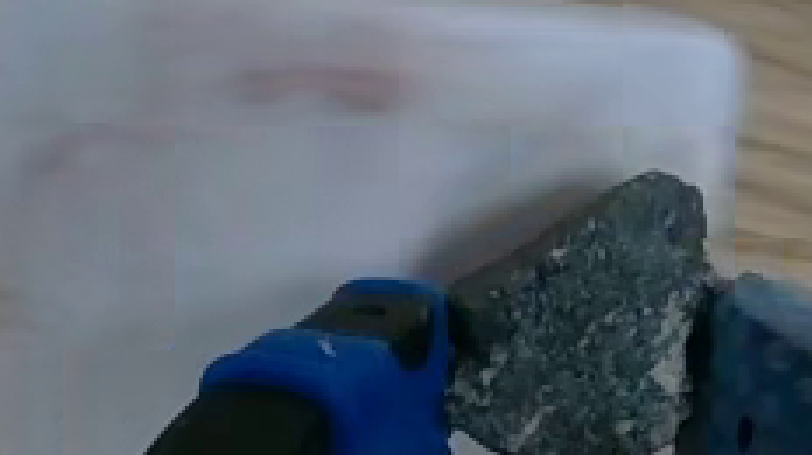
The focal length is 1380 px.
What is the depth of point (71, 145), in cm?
11.8
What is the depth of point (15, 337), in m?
0.127
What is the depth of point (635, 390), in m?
0.131
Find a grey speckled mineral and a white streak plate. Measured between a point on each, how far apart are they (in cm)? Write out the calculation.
Grey speckled mineral: pixel (582, 341), depth ≈ 12.9 cm
White streak plate: pixel (197, 190), depth ≈ 12.0 cm
Offset across the image ≈ 3.7 cm
Depth offset = 12.9 - 12.0 = 0.9 cm
Straight-line distance = √(offset across the image² + depth offset²) = √(3.7² + 0.9²) = 3.8 cm
